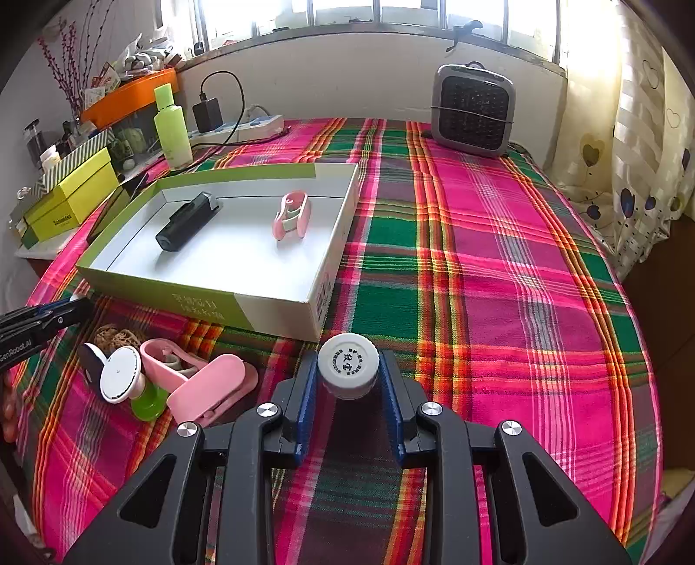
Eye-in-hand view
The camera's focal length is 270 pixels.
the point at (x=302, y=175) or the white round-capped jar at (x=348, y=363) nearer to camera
the white round-capped jar at (x=348, y=363)
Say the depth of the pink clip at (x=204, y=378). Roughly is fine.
11 centimeters
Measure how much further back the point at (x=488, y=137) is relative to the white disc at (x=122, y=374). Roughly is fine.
19 centimeters
